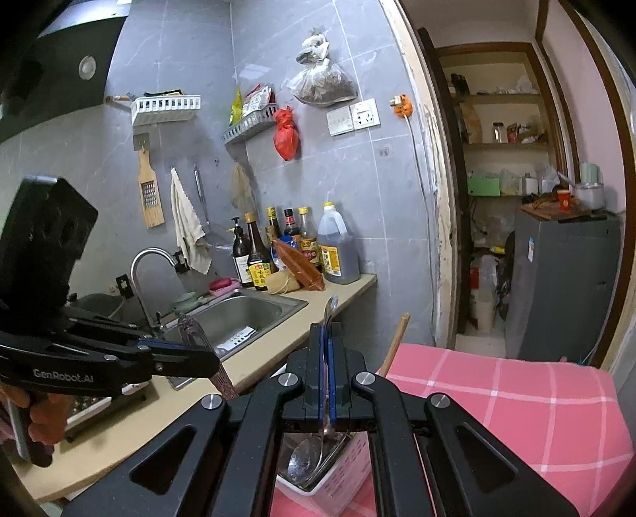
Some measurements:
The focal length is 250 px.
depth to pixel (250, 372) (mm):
428
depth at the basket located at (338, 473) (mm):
136
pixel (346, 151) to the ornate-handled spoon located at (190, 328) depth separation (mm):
558
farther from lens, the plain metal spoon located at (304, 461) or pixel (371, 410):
plain metal spoon located at (304, 461)
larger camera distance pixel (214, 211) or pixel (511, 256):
pixel (511, 256)
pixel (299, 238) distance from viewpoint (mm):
873
